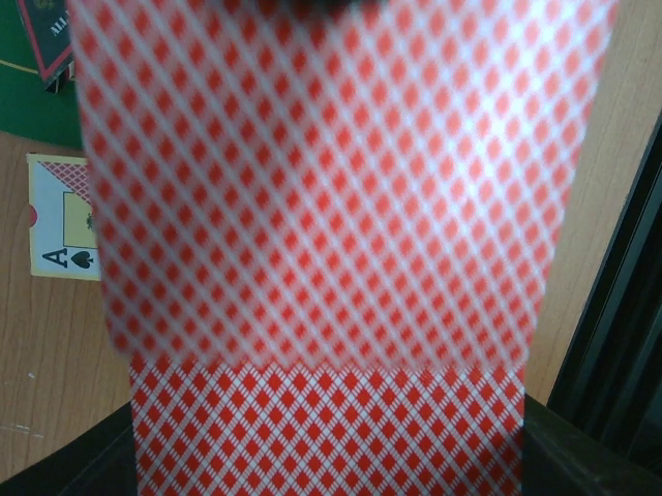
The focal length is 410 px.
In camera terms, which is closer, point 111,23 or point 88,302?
point 111,23

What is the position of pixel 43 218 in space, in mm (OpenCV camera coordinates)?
(-149, -17, 210)

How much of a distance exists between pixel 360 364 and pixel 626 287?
23.8 centimetres

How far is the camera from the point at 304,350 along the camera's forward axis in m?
0.06

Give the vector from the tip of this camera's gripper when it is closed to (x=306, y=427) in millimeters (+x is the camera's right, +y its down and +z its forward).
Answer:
(-4, -7, -33)

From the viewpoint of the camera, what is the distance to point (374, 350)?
0.200ft

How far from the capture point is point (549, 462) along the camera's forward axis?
2.34 inches

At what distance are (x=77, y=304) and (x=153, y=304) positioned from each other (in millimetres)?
220

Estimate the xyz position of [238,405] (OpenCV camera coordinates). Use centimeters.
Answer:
(-1.4, 2.4, 6.2)

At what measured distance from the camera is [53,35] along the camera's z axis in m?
0.20

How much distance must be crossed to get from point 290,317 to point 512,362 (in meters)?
0.04

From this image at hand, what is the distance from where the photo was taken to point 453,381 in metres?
0.06

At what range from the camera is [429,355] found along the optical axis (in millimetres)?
62

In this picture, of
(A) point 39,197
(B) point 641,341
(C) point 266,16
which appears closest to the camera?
(C) point 266,16

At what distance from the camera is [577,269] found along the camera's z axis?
0.23 m

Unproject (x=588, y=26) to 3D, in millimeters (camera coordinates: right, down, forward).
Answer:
(31, -27, 48)

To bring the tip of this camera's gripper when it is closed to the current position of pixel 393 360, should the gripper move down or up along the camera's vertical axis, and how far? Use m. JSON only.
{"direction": "up", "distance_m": 0.018}

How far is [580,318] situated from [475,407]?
0.697 feet

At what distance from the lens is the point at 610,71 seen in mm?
214

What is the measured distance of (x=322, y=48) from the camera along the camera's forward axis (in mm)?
48

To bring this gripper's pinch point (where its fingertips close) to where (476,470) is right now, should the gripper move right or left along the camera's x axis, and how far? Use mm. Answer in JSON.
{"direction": "right", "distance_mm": 24}

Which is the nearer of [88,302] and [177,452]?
[177,452]

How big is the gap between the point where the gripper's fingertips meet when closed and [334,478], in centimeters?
3.1

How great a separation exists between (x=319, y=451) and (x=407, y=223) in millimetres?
38

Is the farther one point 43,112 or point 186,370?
point 43,112

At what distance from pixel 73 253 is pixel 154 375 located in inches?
7.36

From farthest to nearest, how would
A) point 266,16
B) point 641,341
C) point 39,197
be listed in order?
point 641,341, point 39,197, point 266,16
